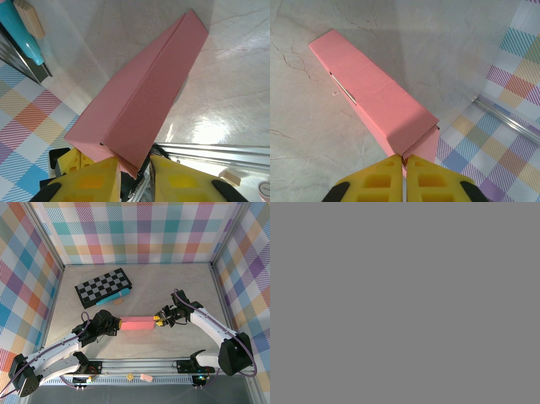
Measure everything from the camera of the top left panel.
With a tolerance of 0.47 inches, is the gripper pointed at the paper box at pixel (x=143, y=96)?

Nope.

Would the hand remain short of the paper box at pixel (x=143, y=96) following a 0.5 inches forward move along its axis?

Yep.

